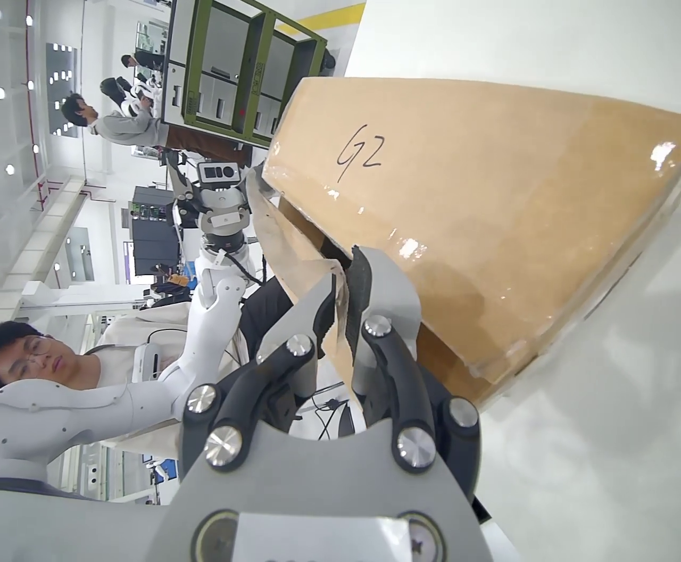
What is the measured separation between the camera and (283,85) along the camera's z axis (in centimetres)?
163.2

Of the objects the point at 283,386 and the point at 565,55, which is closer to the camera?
the point at 283,386

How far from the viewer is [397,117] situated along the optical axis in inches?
6.37

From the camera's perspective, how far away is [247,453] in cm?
5.9

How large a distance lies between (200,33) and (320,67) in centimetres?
61.9

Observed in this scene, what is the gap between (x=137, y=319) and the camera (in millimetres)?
910

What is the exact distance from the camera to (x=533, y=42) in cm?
21.7

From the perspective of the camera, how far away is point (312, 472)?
55 mm

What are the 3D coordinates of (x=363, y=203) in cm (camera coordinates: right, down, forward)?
(2.4, -4.6, 17.1)

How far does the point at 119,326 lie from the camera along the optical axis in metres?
0.87

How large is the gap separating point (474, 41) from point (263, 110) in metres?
1.77

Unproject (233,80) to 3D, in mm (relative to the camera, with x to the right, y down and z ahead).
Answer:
(-581, -1207, 1556)

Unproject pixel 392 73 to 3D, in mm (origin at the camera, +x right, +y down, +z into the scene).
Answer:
(100, -298, 365)

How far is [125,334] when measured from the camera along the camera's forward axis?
855 mm

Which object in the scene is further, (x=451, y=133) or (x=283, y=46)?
(x=283, y=46)

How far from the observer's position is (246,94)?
147.7 centimetres

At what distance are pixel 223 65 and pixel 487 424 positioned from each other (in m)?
2.03

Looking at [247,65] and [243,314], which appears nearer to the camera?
[243,314]

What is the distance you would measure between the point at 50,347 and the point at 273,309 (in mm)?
631

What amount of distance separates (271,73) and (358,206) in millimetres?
1875

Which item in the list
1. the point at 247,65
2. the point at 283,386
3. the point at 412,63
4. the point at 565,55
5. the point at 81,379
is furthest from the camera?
the point at 247,65

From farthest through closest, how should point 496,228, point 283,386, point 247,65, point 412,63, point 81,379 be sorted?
1. point 247,65
2. point 81,379
3. point 412,63
4. point 496,228
5. point 283,386

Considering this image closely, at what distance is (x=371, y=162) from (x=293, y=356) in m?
0.14
